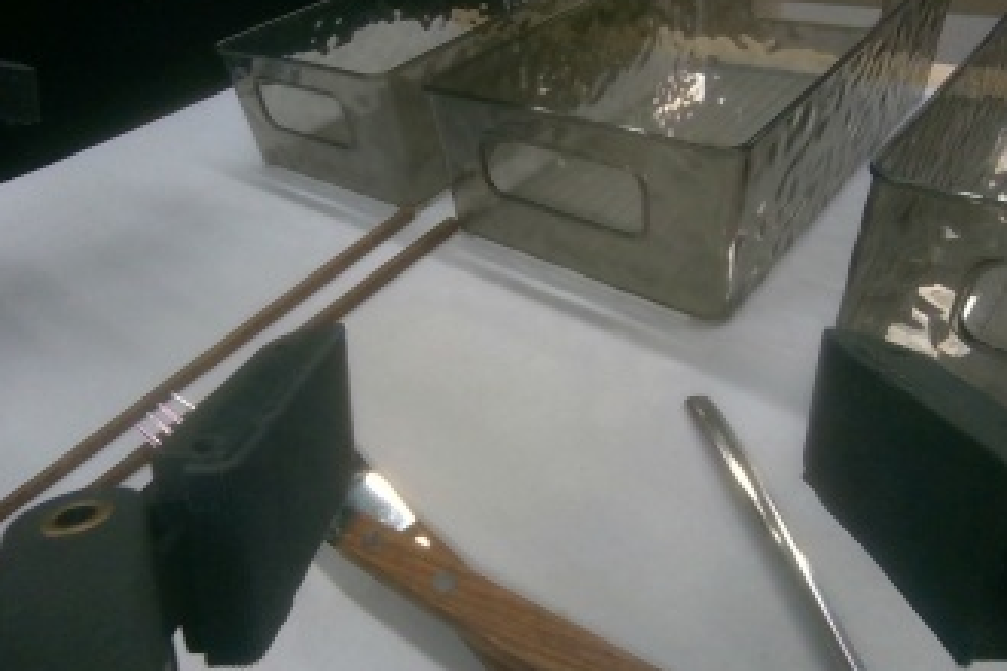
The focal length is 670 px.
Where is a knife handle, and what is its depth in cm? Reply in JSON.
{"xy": [501, 620], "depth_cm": 16.2}
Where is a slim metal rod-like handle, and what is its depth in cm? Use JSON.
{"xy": [718, 434], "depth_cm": 22.1}
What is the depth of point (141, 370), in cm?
28.9
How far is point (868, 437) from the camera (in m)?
0.085
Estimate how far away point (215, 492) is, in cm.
6.3
